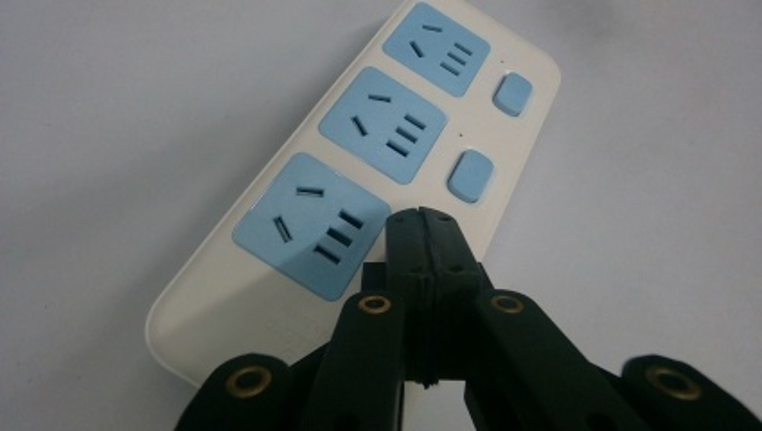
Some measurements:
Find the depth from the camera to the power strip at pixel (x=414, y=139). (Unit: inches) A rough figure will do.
roughly 5 inches
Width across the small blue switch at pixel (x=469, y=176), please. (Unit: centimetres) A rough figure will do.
roughly 1 centimetre
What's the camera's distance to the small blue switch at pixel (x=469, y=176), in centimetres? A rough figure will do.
roughly 13 centimetres
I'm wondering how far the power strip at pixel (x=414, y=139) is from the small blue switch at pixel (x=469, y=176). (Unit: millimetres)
roughly 22 millimetres
